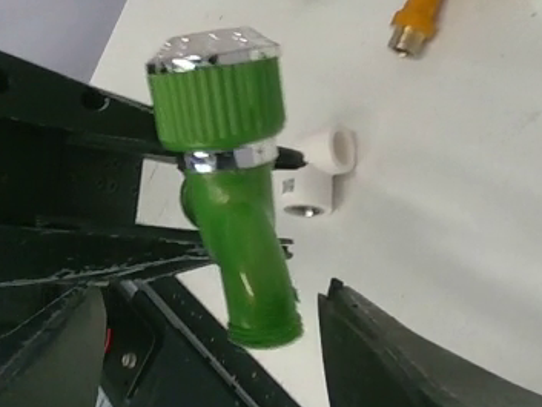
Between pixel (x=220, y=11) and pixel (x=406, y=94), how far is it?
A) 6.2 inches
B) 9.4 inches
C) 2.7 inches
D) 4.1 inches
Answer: B)
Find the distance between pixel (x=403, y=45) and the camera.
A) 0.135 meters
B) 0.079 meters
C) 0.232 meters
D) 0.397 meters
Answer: D)
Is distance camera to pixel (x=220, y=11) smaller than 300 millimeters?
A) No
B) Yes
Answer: A)
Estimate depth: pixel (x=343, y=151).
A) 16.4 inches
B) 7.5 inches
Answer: A)
